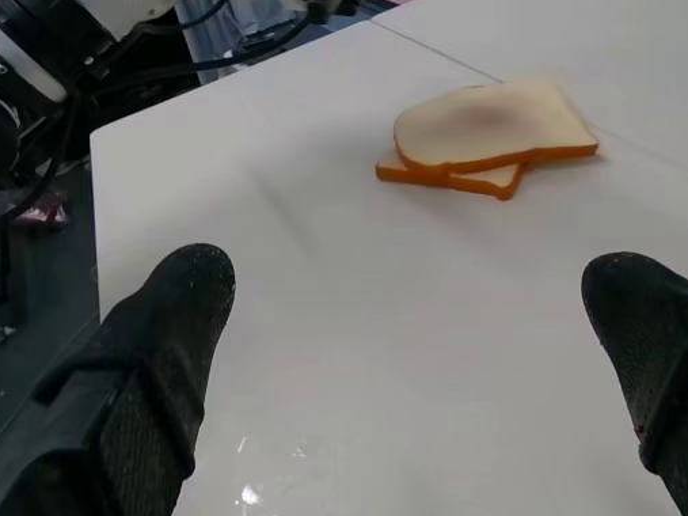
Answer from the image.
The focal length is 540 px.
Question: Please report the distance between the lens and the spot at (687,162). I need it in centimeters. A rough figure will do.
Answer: Roughly 34 cm from the viewpoint.

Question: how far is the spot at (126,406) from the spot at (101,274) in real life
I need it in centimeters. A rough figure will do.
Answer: It's about 37 cm.

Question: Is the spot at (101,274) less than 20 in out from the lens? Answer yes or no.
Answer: yes

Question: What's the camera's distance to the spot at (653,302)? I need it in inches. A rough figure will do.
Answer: It's about 3 in away.

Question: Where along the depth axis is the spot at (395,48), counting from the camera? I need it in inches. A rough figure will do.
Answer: I'd say 23 in.

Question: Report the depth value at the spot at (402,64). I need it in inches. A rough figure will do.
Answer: I'd say 22 in.

